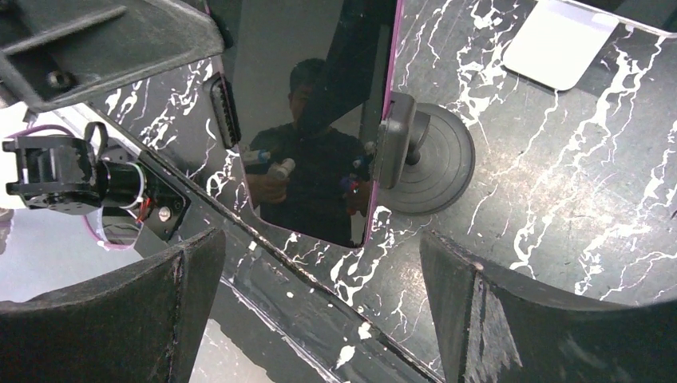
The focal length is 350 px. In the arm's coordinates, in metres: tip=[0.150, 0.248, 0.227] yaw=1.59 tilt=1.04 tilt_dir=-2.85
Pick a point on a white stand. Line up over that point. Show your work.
White stand: pixel (560, 39)
Spot straight below the gripper: (350, 235)
Offset right in the picture ≈ 0.133 m
Offset up in the picture ≈ 0.169 m
Picture right, in the arm's axes = (cos(yaw), sin(yaw)) = (cos(1.59), sin(1.59)) = (-0.019, 1.000)
Picture up, in the arm's axes = (-sin(yaw), cos(yaw)) = (-1.000, -0.019)
Move = offset right · picture right + offset up · picture up = 0.133 · (-0.019, 1.000) + 0.169 · (-1.000, -0.019) = (-0.172, 0.130) m
Goal = tip + move = (0.150, 0.248) + (-0.172, 0.130) = (-0.022, 0.378) m
Distance to move = √((-0.172)² + 0.130²) = 0.216 m
Lined up to begin with (within 0.02 m)? 0.216 ≥ 0.02, so no
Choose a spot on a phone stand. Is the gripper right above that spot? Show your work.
Phone stand: pixel (443, 159)
Spot straight below the gripper: (350, 235)
Offset right in the picture ≈ 0.029 m
Offset up in the picture ≈ 0.069 m
Picture right, in the arm's axes = (cos(yaw), sin(yaw)) = (cos(1.59), sin(1.59)) = (-0.019, 1.000)
Picture up, in the arm's axes = (-sin(yaw), cos(yaw)) = (-1.000, -0.019)
Move = offset right · picture right + offset up · picture up = 0.029 · (-0.019, 1.000) + 0.069 · (-1.000, -0.019) = (-0.070, 0.028) m
Goal = tip + move = (0.150, 0.248) + (-0.070, 0.028) = (0.080, 0.276) m
Distance to move = √((-0.070)² + 0.028²) = 0.075 m
Lined up (within 0.02 m)? 0.075 ≥ 0.02, so no
